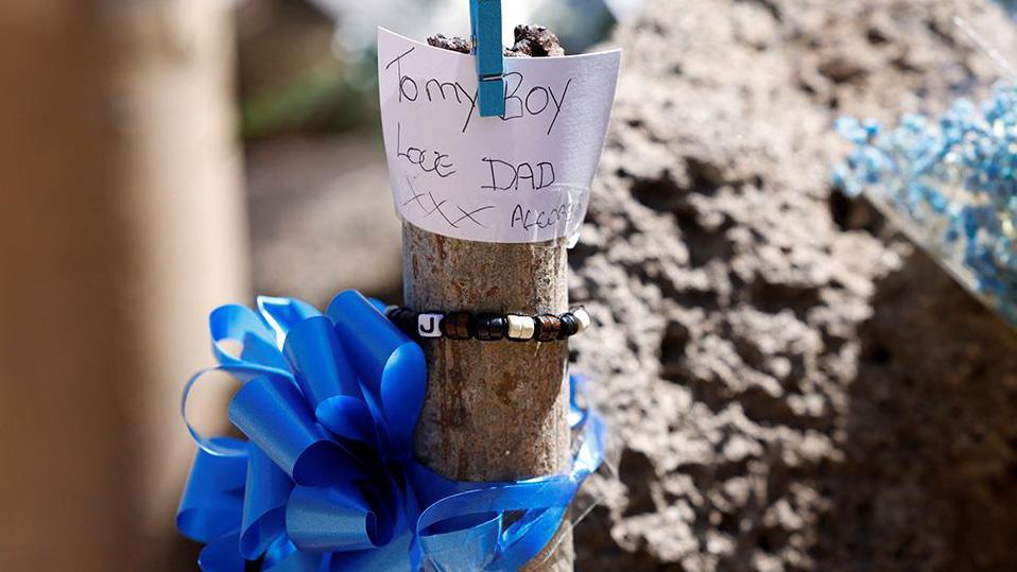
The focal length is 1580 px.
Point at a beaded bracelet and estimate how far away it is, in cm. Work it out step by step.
Location: (489, 325)
Endpoints: (385, 314), (589, 325)
Size in the image = √((589 − 385)² + (325 − 314)²) = 204 px
True size ≈ 5.9 cm
Depth = focal length × true size ÷ size in the image = 1580 × 5.9 ÷ 204 = 45.7 cm
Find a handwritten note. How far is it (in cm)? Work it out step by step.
Location: (493, 150)
Endpoints: (382, 126), (599, 154)
Size in the image = √((599 − 382)² + (154 − 126)²) = 219 px
True size ≈ 6.2 cm
Depth = focal length × true size ÷ size in the image = 1580 × 6.2 ÷ 219 = 44.7 cm
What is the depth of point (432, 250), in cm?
46.5
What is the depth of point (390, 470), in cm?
48.2
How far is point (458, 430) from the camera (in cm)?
47.3
